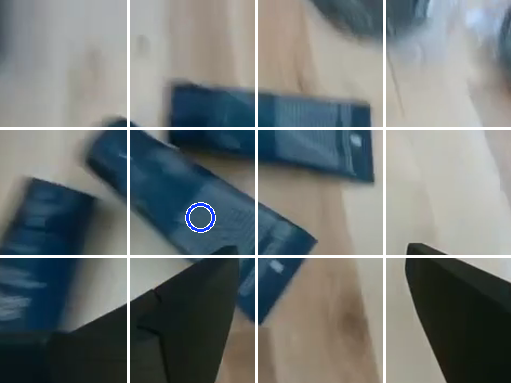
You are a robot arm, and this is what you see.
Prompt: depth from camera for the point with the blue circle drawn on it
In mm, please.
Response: Around 159 mm

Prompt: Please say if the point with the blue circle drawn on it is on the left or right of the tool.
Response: Left

